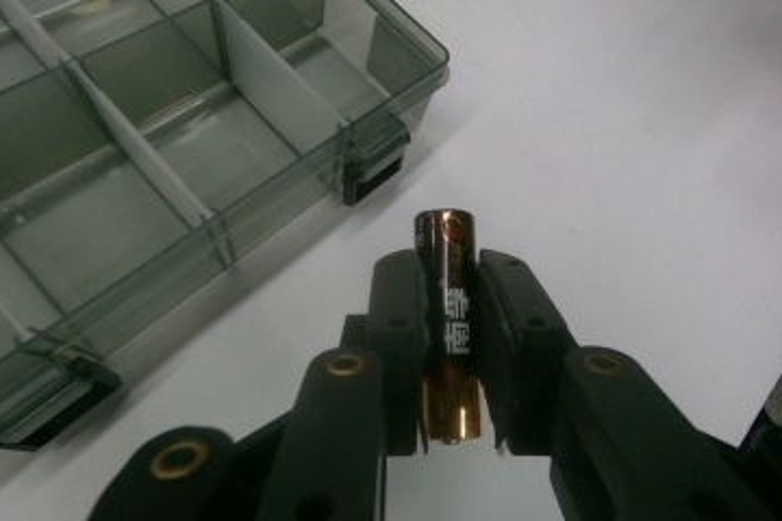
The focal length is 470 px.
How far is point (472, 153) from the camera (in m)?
0.202
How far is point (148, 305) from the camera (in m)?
0.133
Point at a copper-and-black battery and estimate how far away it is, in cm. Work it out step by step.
Pixel: (444, 229)
Endpoints: (444, 209), (451, 441)
Apparent size = sqrt((451 - 444)^2 + (441 - 209)^2) = 232 px
Actual size: about 5.0 cm
Depth = focal length * actual size / apparent size = 470 * 5.0 / 232 = 10.1 cm
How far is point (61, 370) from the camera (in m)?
0.116
